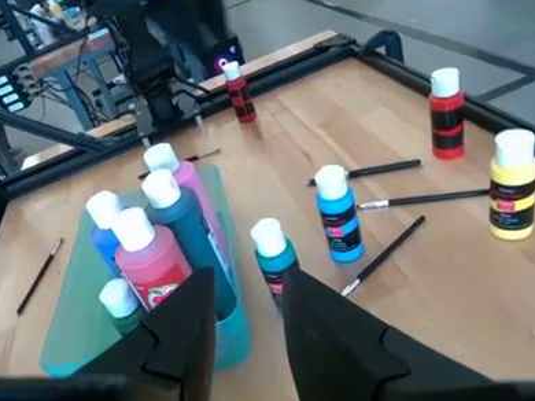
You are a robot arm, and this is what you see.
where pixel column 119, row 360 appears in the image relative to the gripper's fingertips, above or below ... below
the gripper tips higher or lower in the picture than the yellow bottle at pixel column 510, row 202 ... lower
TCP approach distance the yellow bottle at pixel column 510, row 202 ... 25.7 centimetres
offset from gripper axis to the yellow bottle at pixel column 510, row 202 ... right by 24.2 centimetres, then down by 6.9 centimetres
